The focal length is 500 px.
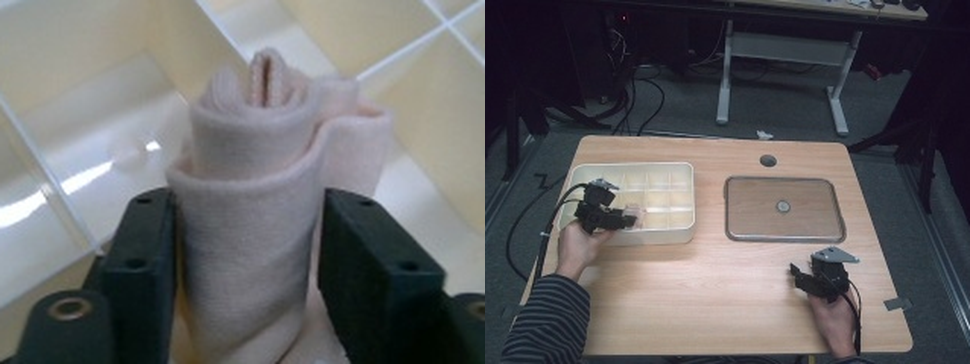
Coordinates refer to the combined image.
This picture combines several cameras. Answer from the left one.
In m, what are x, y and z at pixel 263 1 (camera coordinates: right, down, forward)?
(0.008, -0.069, 0.193)

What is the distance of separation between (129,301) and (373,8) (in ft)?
0.422

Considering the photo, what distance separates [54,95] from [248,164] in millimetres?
98

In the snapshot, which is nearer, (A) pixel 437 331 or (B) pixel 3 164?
(A) pixel 437 331

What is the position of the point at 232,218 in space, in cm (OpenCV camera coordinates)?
(-0.2, 0.7, 8.9)

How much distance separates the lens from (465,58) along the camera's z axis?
144 mm

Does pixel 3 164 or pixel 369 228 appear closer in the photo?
pixel 369 228

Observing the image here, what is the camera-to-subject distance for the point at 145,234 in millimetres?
82

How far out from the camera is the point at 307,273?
9.7 centimetres

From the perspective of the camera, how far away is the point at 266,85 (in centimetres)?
9.0

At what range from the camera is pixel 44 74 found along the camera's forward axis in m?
0.147

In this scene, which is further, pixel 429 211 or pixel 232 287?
pixel 429 211

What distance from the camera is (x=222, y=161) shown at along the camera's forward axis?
0.087 meters

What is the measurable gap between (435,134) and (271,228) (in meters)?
0.100

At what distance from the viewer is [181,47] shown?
151mm

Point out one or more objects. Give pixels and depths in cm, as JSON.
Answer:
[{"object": "rolled pink cloth", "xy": [275, 236], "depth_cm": 9.1}]

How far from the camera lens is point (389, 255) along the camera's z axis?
75mm

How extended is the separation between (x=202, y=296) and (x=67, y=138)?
87 mm
